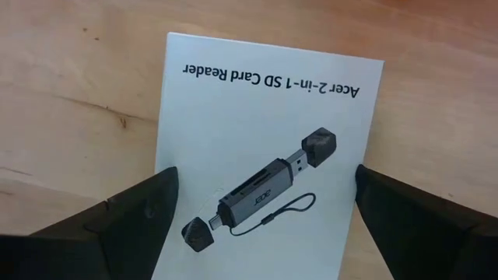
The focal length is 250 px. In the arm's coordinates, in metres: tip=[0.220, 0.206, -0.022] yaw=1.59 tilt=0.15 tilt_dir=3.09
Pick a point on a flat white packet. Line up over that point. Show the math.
Flat white packet: pixel (264, 148)
Spot straight below the gripper: (272, 183)
Gap right in the picture ≈ -0.004 m
Gap up in the picture ≈ 0.015 m
Picture right, in the arm's axes = (cos(yaw), sin(yaw)) = (cos(1.59), sin(1.59)) = (-0.019, 1.000)
Picture up, in the arm's axes = (-sin(yaw), cos(yaw)) = (-1.000, -0.019)
Move = gap right × picture right + gap up × picture up = -0.004 × (-0.019, 1.000) + 0.015 × (-1.000, -0.019) = (-0.015, -0.004) m
New position = tip + move = (0.220, 0.206) + (-0.015, -0.004) = (0.205, 0.202) m
Distance to move = √((-0.015)² + (-0.004)²) = 0.016 m
Lined up already (within 0.02 m)? 0.016 < 0.02, so yes
